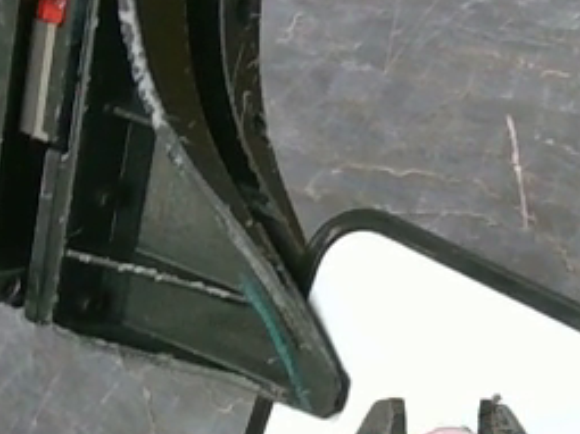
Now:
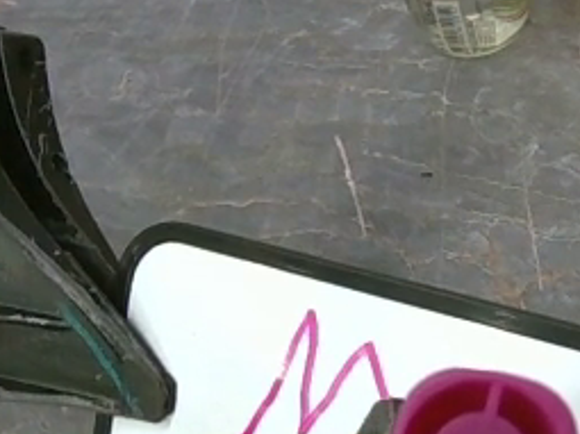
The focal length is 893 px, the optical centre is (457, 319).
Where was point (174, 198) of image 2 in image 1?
[330, 155]
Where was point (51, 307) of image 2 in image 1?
[233, 280]
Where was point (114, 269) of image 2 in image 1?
[302, 248]
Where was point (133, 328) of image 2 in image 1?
[313, 315]
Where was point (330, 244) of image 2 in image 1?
[488, 230]
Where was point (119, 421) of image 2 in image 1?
[282, 408]
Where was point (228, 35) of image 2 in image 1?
out of view
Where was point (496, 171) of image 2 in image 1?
out of view
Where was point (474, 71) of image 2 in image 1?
out of view
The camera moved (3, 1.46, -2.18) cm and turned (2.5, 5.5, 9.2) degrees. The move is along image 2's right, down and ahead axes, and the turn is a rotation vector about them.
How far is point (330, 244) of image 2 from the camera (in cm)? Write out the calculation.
In image 1: (488, 230)
Lens distortion: small
With the camera's turn undone = (488, 230) rotated by (-2.5, -5.5, -9.2) degrees = (391, 272)
Shift in x = 391 − 330 = 61 px
Pixels from centre = 391 − 457 = -66 px
Depth = (focal length × move right − pixels from centre × move ahead) ÷ shift = (893 × 3 − (-66) × (-2.18)) ÷ 61 = (2679 − 143.88) ÷ 61 = 2535.12 ÷ 61 = 41.6 cm
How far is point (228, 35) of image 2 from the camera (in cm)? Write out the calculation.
In image 1: out of view, so can't triangulate
Estimated depth ≈ 50.8 cm
